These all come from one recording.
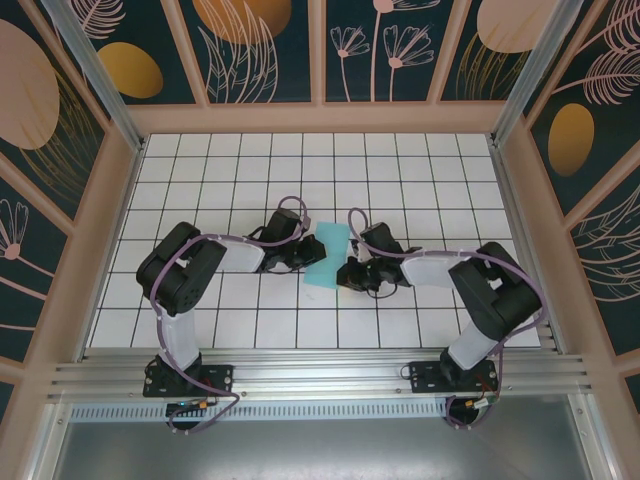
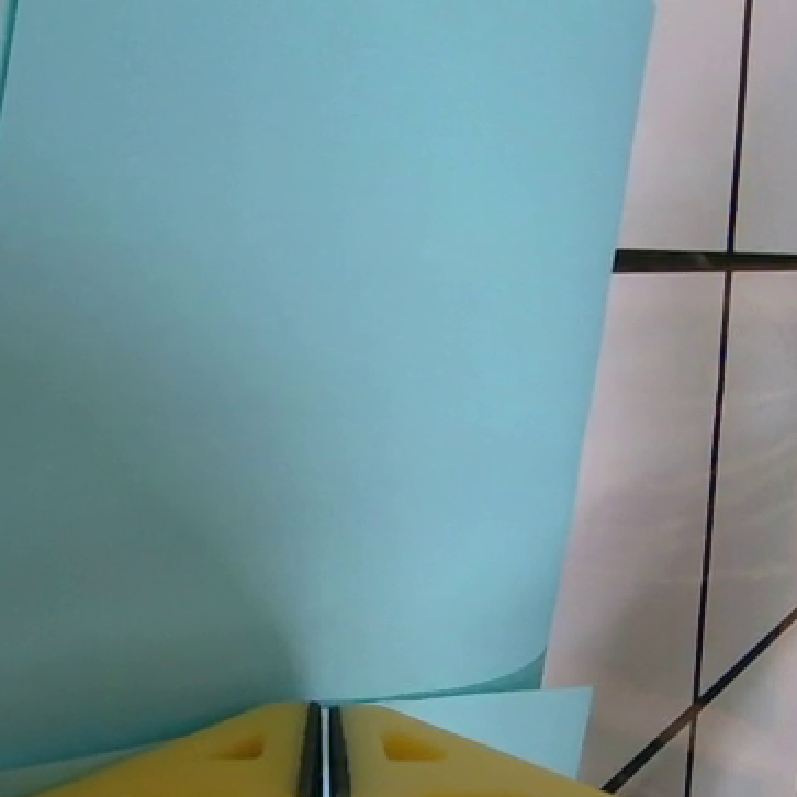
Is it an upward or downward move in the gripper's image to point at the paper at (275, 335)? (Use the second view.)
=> Up.
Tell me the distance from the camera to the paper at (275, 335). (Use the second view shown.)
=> Roughly 9.0 centimetres.
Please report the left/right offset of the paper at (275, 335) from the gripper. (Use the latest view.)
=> Left: 0.5 centimetres.
